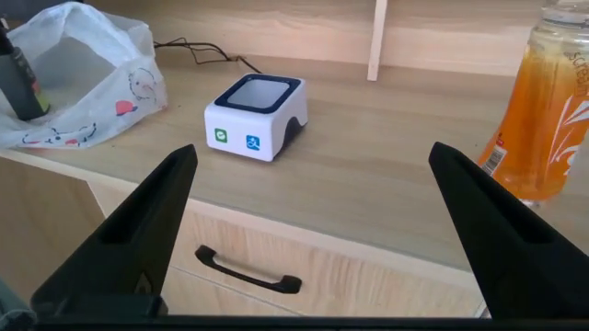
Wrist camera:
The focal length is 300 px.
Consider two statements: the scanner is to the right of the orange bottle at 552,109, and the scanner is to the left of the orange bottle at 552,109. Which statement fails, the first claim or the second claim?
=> The first claim
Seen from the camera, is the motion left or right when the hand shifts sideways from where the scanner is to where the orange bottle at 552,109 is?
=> Right
